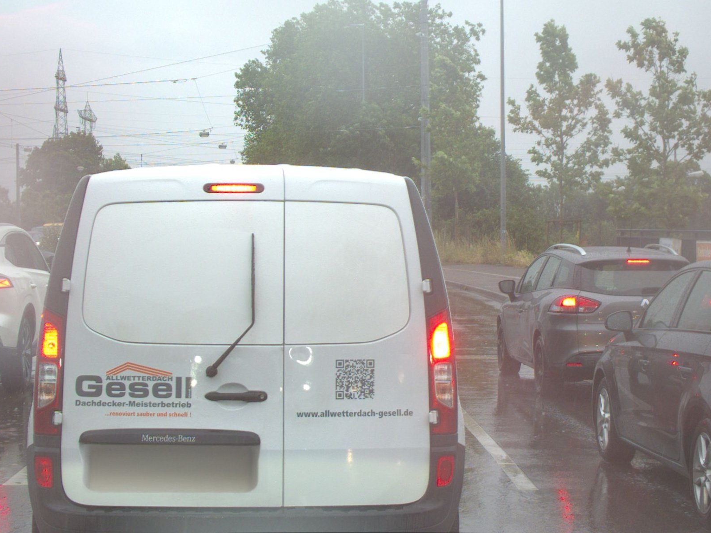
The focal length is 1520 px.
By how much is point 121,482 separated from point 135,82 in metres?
1.49

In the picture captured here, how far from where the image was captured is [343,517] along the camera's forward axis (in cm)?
577

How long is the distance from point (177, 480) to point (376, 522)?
766 millimetres

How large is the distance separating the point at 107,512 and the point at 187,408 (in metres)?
0.49

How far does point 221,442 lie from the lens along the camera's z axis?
5740 millimetres

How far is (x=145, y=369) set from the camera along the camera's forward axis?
5.76 metres

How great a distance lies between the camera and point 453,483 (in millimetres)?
5790

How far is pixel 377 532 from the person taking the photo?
5721 millimetres

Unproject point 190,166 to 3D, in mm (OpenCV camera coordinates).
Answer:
(-629, -379, 5785)

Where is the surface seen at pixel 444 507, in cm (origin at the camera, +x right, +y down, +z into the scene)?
(34, 91, 579)

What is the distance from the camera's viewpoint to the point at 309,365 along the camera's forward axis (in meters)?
5.77

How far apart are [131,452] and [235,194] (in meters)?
1.05

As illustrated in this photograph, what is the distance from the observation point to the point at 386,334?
582 centimetres

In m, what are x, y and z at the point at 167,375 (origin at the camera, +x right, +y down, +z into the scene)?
(-0.71, 0.41, 5.75)

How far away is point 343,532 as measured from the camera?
5709 millimetres

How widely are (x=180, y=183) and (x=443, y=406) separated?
4.33ft

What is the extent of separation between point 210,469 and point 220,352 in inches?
17.1

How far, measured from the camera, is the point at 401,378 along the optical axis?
581 centimetres
